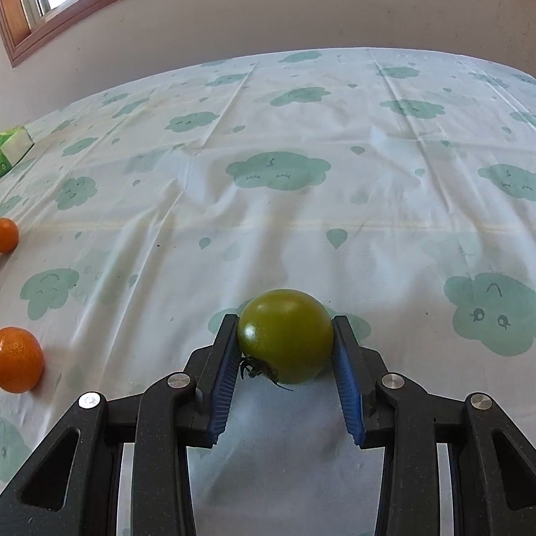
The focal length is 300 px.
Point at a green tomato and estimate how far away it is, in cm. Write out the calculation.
Pixel: (284, 327)
Opposite edges: (238, 336), (333, 336)
Apparent size = 333 − 238 = 95 px
Physical size ≈ 3.4 cm
Depth = focal length × physical size / apparent size = 300 × 3.4 / 95 = 10.7 cm
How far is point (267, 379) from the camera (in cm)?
11.9
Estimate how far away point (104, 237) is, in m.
0.194
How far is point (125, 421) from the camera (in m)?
0.064
